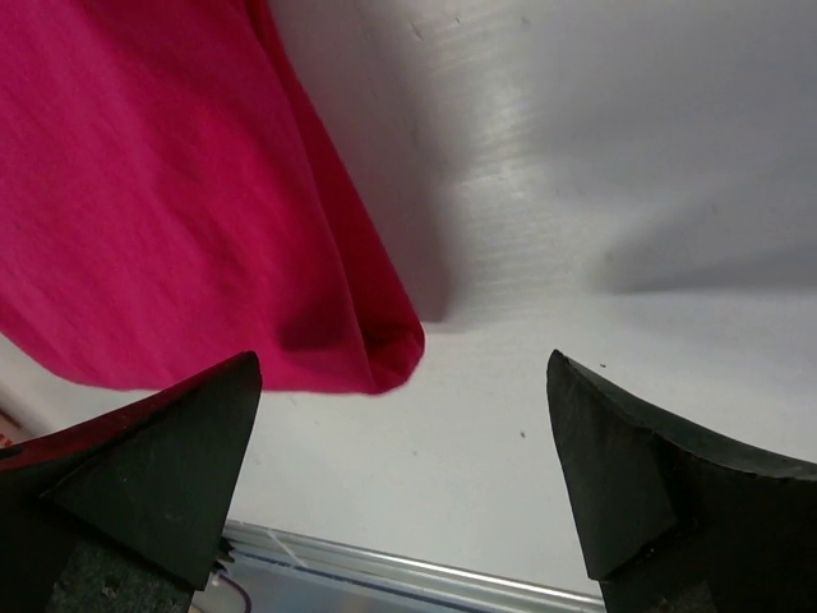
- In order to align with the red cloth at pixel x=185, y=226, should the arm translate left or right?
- Left
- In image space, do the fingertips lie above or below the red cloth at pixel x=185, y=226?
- Below
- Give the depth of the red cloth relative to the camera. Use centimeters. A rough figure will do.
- 15 centimeters
